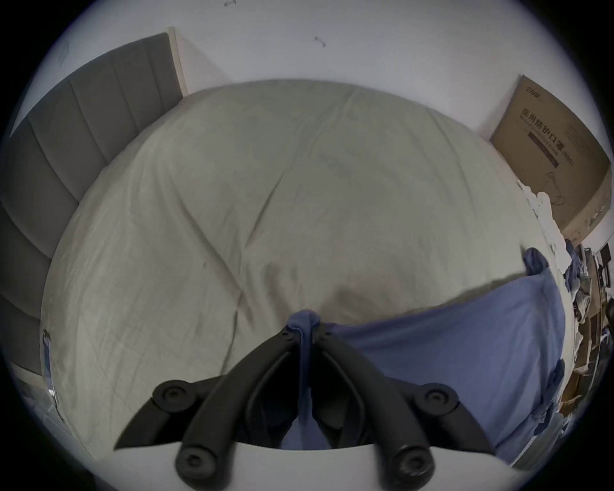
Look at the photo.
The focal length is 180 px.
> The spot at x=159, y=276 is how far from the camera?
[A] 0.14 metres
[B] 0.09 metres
[A]
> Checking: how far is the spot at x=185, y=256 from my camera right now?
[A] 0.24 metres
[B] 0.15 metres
[B]
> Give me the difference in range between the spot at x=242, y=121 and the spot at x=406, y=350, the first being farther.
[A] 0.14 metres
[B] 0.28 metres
[A]
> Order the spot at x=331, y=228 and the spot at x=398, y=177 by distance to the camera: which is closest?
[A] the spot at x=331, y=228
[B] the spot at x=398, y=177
[A]
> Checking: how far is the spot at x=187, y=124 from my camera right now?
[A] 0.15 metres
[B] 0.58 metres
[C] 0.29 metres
[C]
